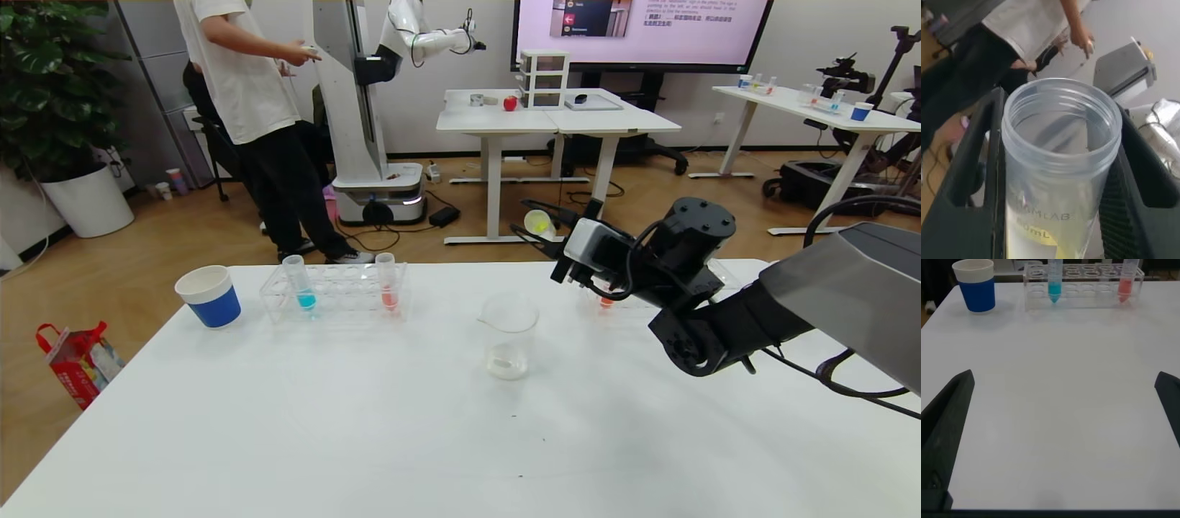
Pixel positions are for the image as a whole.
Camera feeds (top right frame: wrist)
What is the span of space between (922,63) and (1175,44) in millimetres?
2214

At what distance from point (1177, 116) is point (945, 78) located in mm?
1173

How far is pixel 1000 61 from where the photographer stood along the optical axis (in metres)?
1.614

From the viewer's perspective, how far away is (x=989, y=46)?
158.7cm

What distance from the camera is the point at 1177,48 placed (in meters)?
3.153

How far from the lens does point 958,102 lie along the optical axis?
5.336ft

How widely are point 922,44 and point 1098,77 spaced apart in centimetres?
168.5

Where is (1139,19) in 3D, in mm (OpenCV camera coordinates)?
(838, -1048, 3296)

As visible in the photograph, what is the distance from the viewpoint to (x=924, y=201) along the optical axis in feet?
5.260

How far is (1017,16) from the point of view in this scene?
1569mm

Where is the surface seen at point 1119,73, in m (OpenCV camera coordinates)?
(0.369, -0.307, 1.885)

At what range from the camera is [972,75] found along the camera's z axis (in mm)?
1602

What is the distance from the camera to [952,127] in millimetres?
2364

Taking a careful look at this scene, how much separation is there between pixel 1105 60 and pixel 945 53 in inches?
75.37

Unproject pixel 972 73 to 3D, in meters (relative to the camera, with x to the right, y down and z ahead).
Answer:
(-0.376, -0.269, 1.601)

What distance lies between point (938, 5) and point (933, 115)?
82.46 inches

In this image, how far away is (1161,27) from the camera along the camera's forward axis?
3224 millimetres
